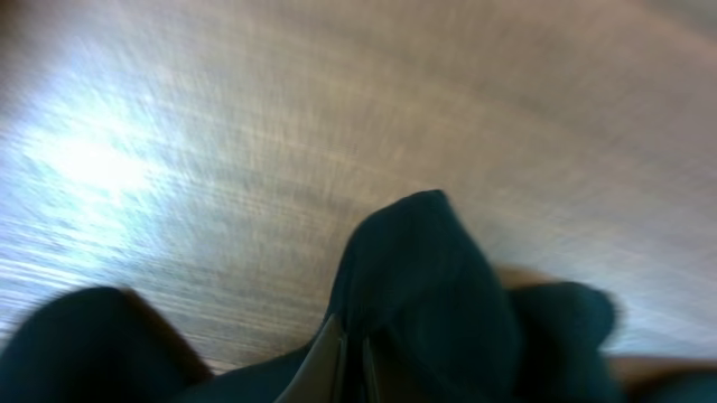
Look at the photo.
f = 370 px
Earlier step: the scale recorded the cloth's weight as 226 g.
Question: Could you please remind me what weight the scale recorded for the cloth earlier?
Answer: 226 g

Question: I want to know how far the surface at x=644, y=194 is from the surface at x=21, y=143. No need to be exact. Spell it out.
Answer: Two hundred eighty-five millimetres

Question: Estimate the distance from the camera to the point at x=426, y=279. No need to be exact. Spell it out.
Answer: One hundred fifty-five millimetres

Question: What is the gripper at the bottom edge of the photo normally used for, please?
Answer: Grasping and holding objects

Question: Length of the straight line joining the surface at x=538, y=84 and the point at x=426, y=279? No need to be exact. Spell it out.
Answer: One hundred seventeen millimetres

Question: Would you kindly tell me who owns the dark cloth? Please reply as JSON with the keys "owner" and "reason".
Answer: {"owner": null, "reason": "The photo can't show who owns the cloth."}

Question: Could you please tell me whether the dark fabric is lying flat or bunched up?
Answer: Bunched up

